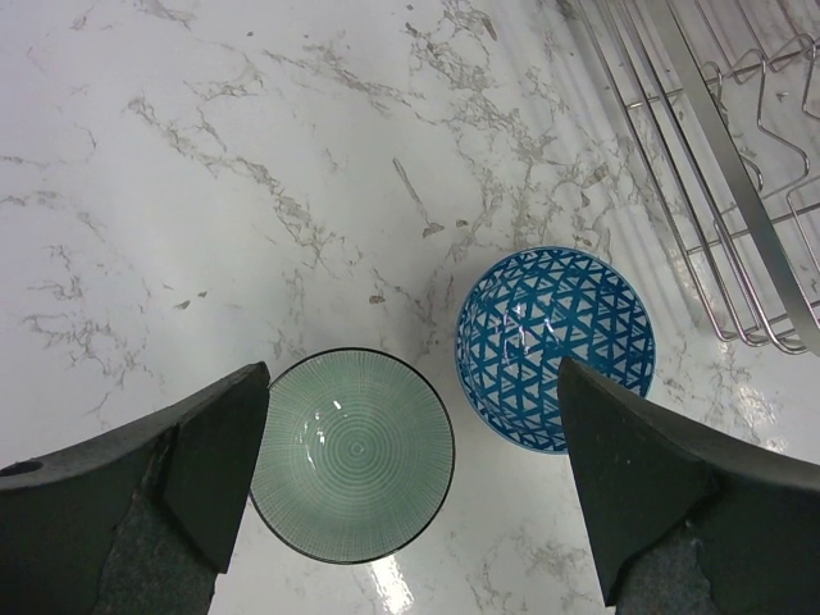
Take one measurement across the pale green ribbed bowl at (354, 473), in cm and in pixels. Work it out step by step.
Physical span ≈ 11.1 cm
Edges: (334, 561), (378, 353)
Span in pixels = √((378 - 334)² + (561 - 353)²) = 213 px
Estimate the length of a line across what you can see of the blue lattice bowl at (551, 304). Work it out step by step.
Physical span ≈ 11.6 cm
Edges: (471, 401), (629, 286)
Span in pixels = √((629 - 471)² + (401 - 286)²) = 195 px
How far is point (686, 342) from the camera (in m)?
0.352
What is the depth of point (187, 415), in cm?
10.0
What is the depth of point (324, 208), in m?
0.344
